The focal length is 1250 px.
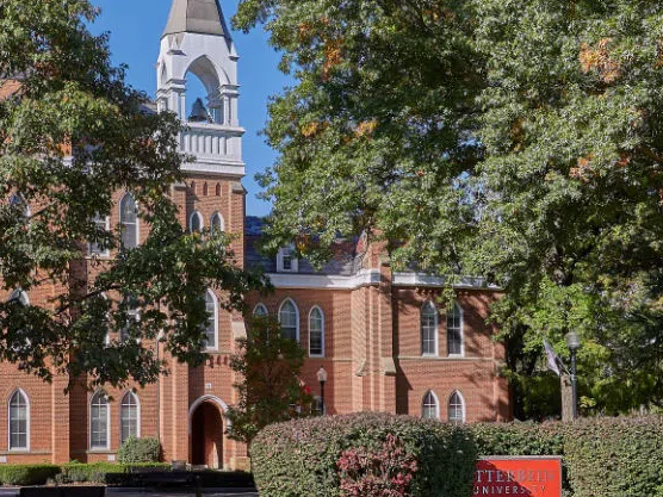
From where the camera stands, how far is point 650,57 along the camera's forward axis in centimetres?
1856

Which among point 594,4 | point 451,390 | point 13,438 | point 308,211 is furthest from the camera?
point 451,390

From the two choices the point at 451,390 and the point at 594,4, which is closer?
the point at 594,4

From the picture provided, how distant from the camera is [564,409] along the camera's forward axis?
3406 centimetres

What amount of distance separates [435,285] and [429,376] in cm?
445

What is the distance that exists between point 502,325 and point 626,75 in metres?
21.6

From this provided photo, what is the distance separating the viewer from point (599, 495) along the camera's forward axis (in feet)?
51.7

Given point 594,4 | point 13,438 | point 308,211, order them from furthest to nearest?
1. point 13,438
2. point 308,211
3. point 594,4

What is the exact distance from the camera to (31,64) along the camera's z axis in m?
24.9

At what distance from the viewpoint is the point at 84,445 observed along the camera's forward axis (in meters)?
45.8

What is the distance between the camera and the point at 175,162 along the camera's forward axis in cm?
2848

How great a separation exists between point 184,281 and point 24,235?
12.7 feet

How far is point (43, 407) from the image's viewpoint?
45.1 meters

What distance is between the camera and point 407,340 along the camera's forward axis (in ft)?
171

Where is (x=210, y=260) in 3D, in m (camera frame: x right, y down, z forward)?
(-2.59, 0.25, 26.51)

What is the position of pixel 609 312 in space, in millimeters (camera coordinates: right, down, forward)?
(5927, 1360, 27784)

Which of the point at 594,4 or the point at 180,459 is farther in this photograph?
the point at 180,459

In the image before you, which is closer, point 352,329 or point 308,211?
point 308,211

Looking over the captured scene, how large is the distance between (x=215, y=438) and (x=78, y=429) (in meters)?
6.94

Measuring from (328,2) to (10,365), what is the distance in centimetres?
2581

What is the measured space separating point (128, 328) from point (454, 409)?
28.7m

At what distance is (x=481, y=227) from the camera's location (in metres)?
23.2

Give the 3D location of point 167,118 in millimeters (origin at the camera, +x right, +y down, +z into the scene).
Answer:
(-3716, -2945, 27950)
